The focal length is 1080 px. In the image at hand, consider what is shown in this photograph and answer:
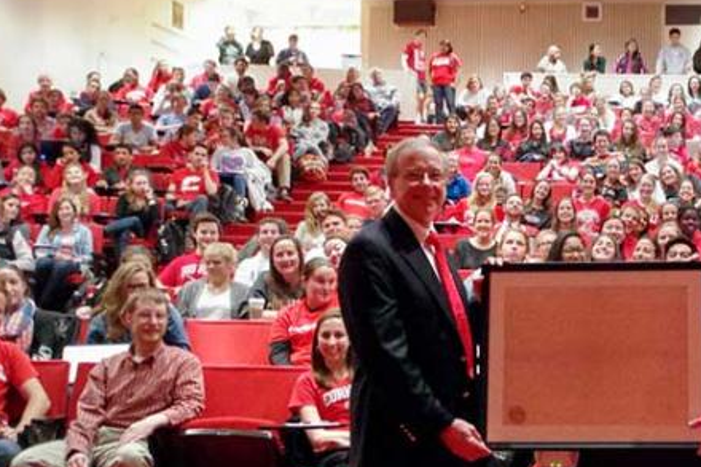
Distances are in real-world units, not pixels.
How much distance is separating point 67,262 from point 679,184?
471 cm

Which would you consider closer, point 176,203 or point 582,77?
point 176,203

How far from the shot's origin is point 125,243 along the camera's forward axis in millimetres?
7745

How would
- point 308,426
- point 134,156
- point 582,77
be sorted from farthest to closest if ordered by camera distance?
point 582,77
point 134,156
point 308,426

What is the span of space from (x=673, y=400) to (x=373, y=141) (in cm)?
1164

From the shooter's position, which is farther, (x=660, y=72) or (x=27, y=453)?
(x=660, y=72)

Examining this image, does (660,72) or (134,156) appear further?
(660,72)

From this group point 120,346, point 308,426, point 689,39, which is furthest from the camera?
point 689,39

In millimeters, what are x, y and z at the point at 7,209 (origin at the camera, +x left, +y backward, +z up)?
(2239, -7432, 142)

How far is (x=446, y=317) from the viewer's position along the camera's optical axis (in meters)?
2.38

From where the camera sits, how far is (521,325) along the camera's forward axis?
2338 mm

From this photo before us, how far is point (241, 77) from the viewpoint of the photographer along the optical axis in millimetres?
12794

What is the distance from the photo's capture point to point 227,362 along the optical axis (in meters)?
4.93

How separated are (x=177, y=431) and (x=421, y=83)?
12341mm

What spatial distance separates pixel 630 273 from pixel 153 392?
6.80ft

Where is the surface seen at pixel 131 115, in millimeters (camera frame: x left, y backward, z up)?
(2121, -11022, 1136)

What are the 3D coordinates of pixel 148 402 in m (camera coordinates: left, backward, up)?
(0.70, -3.85, -0.59)

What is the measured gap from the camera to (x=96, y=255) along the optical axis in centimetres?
737

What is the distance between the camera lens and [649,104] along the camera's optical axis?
12652 millimetres

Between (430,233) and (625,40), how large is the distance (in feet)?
53.4

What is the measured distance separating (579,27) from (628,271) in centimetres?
1640

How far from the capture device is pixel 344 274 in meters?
2.36

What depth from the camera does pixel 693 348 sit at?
7.37ft
